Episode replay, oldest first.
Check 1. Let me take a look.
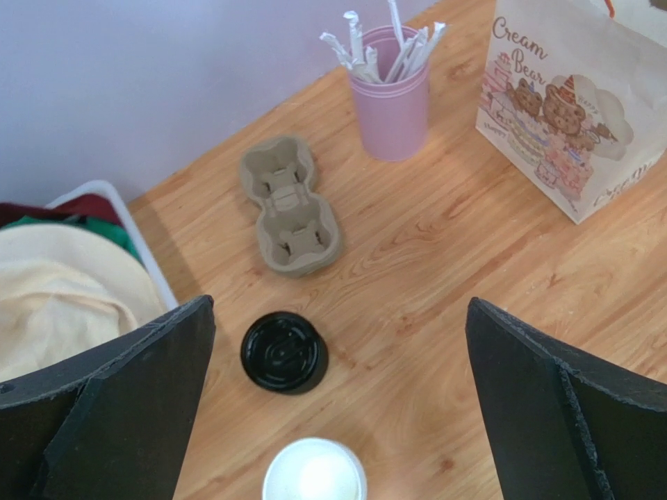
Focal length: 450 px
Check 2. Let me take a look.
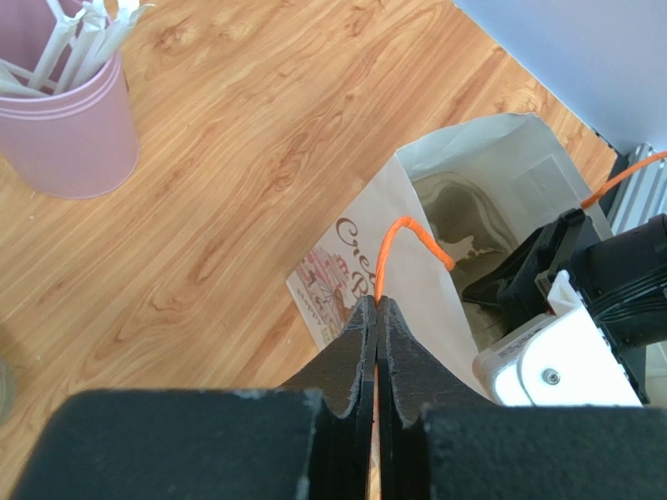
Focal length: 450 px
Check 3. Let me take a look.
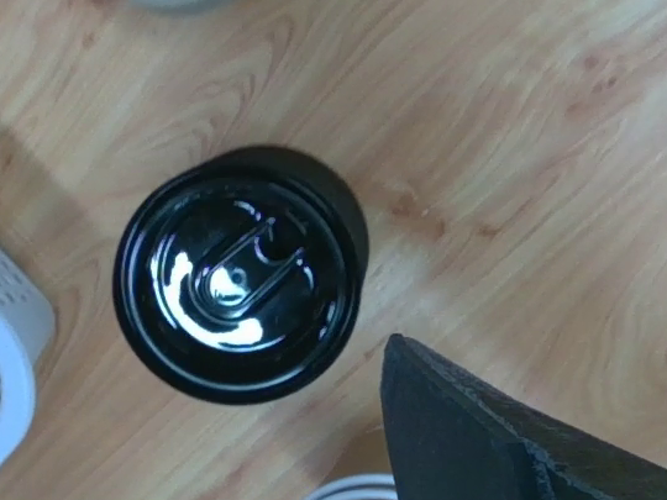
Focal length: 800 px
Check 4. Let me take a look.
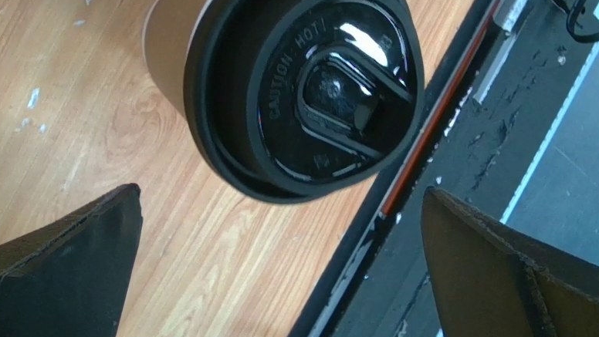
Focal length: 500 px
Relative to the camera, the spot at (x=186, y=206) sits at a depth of 26.9 cm.
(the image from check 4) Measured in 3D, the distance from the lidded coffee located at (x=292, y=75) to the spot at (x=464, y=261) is 7.0 cm.
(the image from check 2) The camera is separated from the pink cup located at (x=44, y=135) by 33.5 cm.
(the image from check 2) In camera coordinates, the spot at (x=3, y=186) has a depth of 42.5 cm.
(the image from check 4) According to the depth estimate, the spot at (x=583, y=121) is 46.8 cm from the camera.
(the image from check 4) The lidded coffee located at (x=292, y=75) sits 14.8 cm from the camera.
